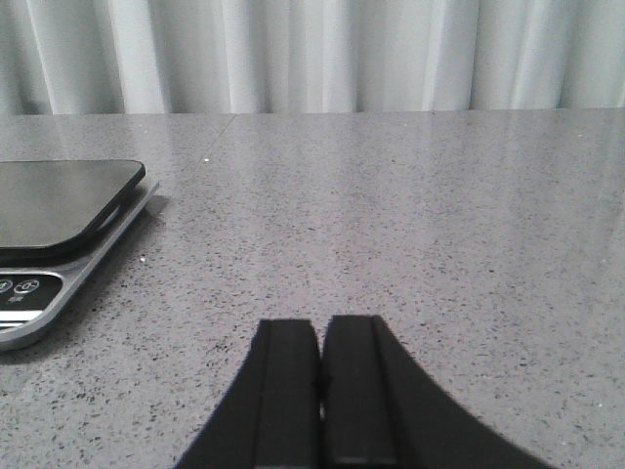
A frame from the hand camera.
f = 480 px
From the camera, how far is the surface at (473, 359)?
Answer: Depth: 23 cm.
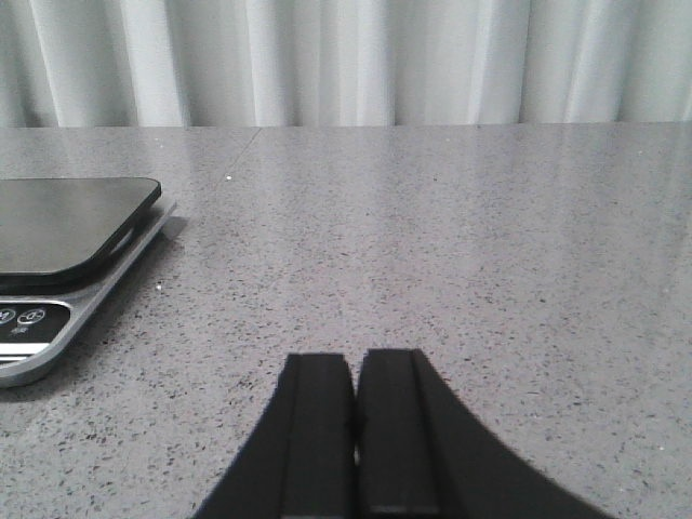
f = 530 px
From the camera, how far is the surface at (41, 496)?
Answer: Depth: 19 cm.
